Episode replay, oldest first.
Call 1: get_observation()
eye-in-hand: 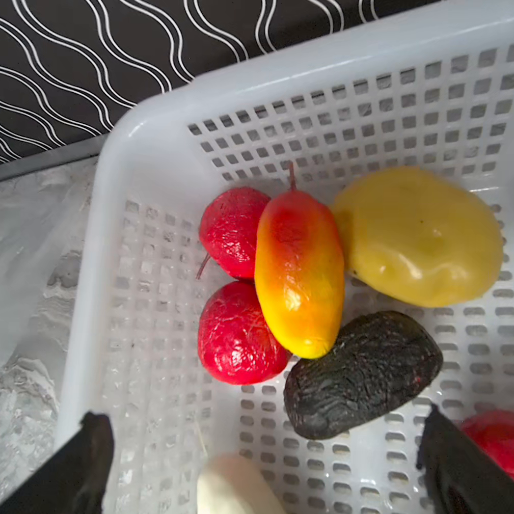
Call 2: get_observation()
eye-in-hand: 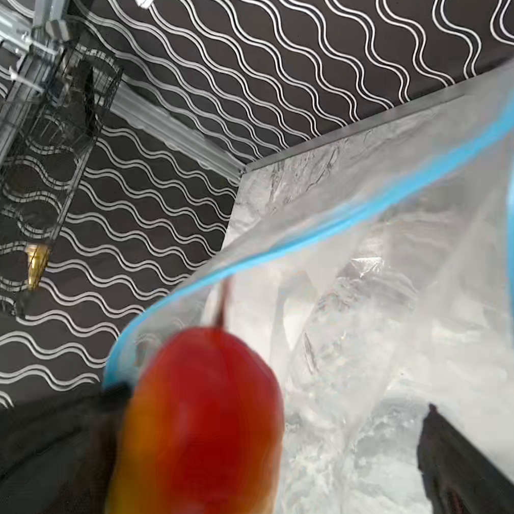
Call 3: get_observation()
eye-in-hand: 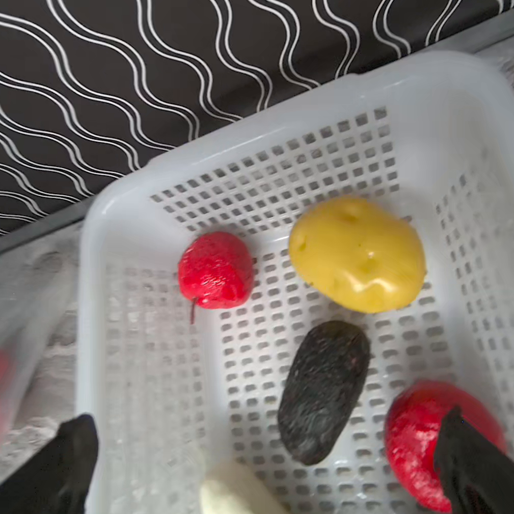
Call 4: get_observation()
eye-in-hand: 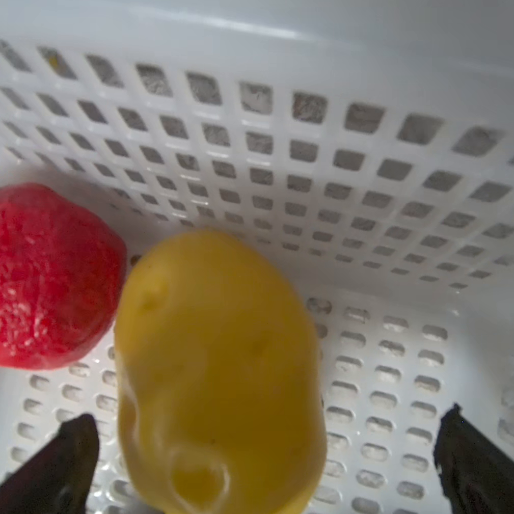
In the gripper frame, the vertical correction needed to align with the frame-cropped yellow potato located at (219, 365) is 23 mm up.
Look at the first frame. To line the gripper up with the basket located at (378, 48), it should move 50 mm right and 90 mm up.
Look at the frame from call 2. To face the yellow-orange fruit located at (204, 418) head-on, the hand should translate 15 mm left and 13 mm up.
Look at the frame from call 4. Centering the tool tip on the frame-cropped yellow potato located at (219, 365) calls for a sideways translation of 11 mm left.
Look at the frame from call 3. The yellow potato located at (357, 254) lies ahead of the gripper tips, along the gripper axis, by 122 mm.
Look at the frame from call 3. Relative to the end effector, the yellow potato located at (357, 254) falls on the right.
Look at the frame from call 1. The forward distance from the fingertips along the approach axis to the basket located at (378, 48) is 106 mm.
